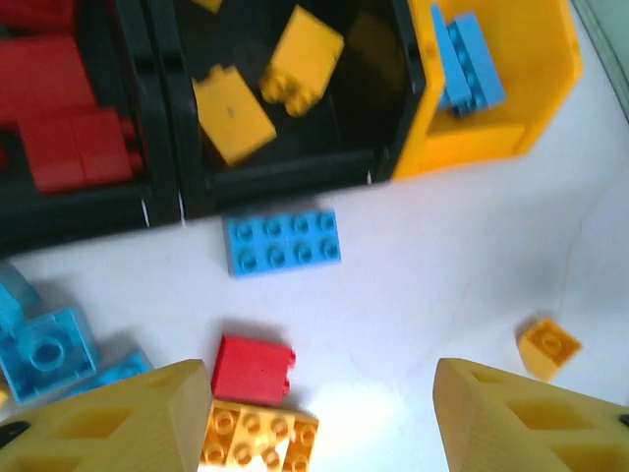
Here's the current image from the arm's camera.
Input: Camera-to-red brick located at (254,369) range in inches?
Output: 8.3 inches.
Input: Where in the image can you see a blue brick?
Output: (283,243)
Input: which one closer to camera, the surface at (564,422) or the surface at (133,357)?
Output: The surface at (564,422).
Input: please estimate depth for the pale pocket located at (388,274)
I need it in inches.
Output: I can't answer that: there isn't a pale pocket in the photo.
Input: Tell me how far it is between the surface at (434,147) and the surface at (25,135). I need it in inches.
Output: 8.1 inches.
